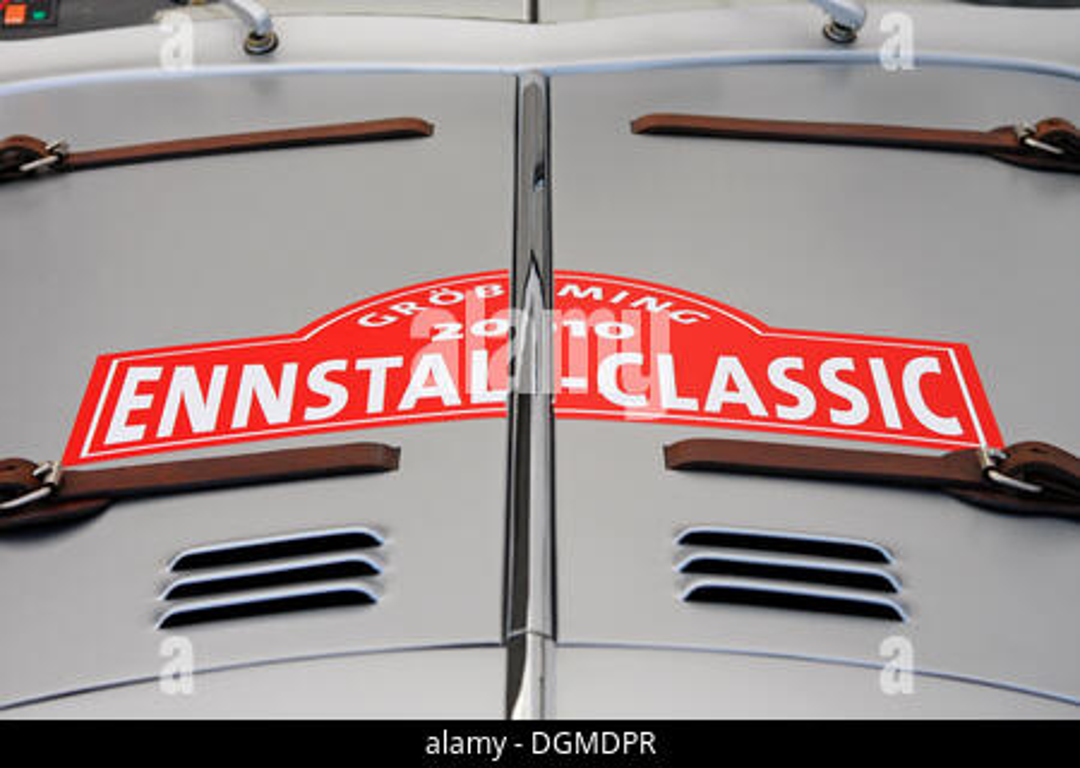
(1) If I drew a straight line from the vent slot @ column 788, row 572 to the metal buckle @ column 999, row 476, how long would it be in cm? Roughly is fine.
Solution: Around 13 centimetres.
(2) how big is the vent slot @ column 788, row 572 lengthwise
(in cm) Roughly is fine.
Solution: Around 12 centimetres.
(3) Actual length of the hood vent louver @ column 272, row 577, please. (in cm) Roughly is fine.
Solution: Around 11 centimetres.
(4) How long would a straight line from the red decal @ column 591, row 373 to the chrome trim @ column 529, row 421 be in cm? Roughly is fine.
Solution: Around 5 centimetres.
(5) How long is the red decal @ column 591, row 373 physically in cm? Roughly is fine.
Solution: Around 50 centimetres.
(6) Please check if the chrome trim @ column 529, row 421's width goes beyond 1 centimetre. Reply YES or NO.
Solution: YES.
